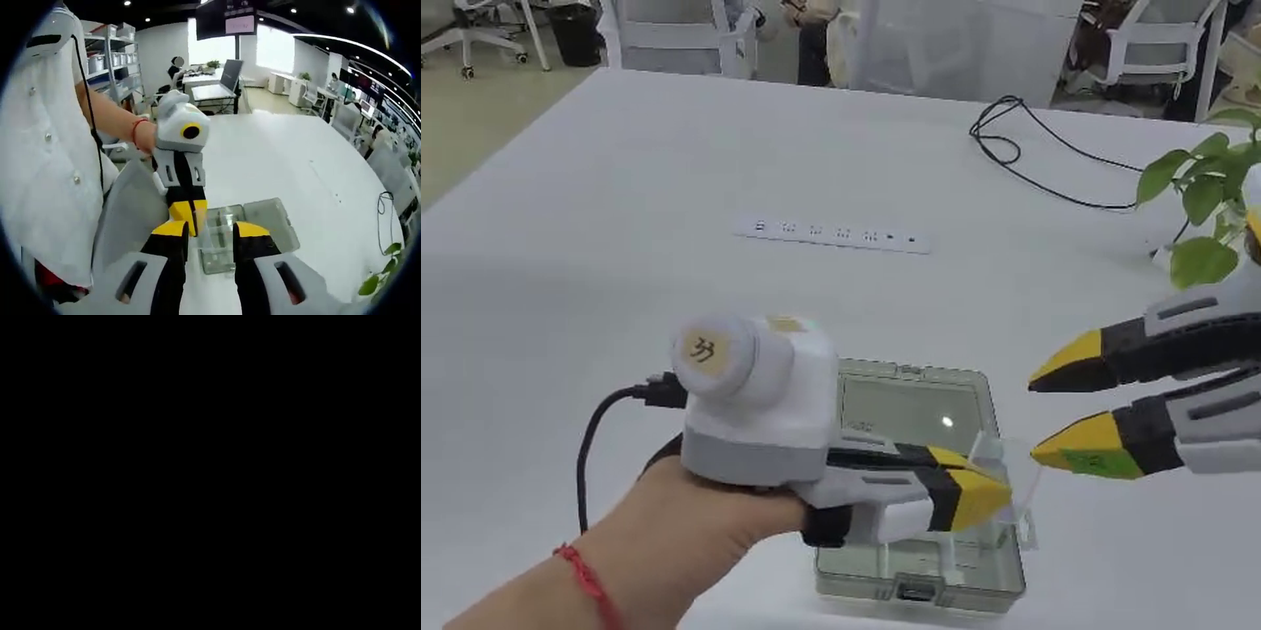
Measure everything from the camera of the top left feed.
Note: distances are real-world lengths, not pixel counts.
<question>From pixel (286, 210), how far is pixel (272, 69)? A rough figure will do.</question>
<answer>17 feet</answer>
<question>Which is the more distant of pixel (153, 50) and pixel (101, 111)?</question>
<answer>pixel (153, 50)</answer>
<question>What's the range from the camera to pixel (309, 233)? A rough figure will do.</question>
<answer>1 foot</answer>
<question>Pixel (287, 62): how much farther than pixel (212, 62)? A rough figure will do.</question>
<answer>3 feet</answer>
<question>Find the distance between pixel (212, 62) and pixel (287, 62). A rough figure will do.</question>
<answer>11 feet</answer>
<question>i need the depth for pixel (286, 210)
A rough figure will do.</question>
<answer>1 foot</answer>
